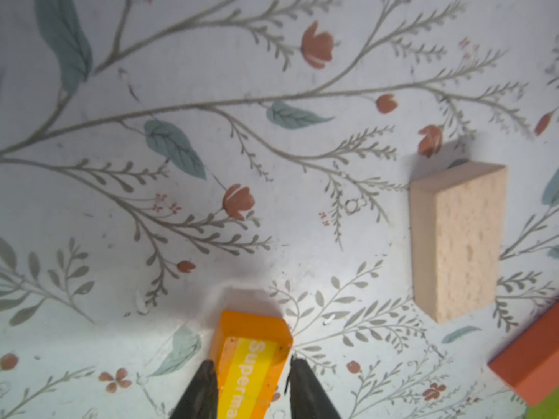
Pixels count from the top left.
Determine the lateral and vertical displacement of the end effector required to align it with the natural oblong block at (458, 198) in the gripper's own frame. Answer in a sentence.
You'd move 0.074 metres right and 0.054 metres up.

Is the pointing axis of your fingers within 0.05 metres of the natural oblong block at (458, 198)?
no

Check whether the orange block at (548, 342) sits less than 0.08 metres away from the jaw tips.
no

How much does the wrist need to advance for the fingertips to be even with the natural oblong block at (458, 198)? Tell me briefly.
0.026 metres along the approach axis.

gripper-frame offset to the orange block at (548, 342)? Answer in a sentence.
You'd move 0.160 metres right, 0.028 metres down and 0.037 metres forward.

